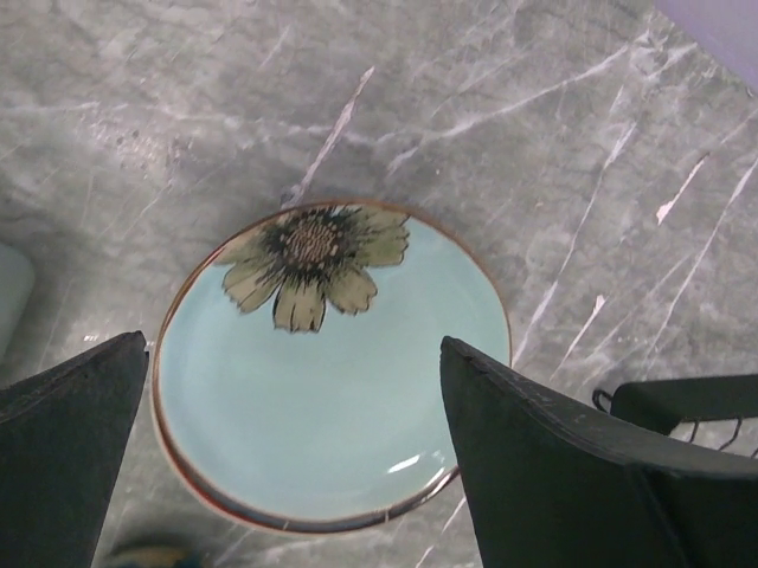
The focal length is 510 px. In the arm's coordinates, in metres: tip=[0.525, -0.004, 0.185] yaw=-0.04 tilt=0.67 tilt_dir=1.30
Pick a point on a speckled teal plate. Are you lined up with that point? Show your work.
Speckled teal plate: at (314, 314)
Going straight down, the gripper lands at: (258, 267)
Gap right in the image ≈ 0.031 m
Gap up in the image ≈ -0.029 m
Image right, in the arm's axes = (cos(yaw), sin(yaw)) = (cos(-0.04), sin(-0.04)) = (0.999, -0.040)
Image up, in the arm's axes = (-sin(yaw), cos(yaw)) = (0.040, 0.999)
Move = gap right × image right + gap up × image up = 0.031 × (0.999, -0.040) + (-0.029) × (0.040, 0.999) = (0.030, -0.030) m
Target = tip + move = (0.525, -0.004) + (0.030, -0.030) = (0.555, -0.034) m
Length of the move = √(0.030² + (-0.030)²) = 0.042 m
Lined up (within 0.02 m)? 0.042 ≥ 0.02, so no
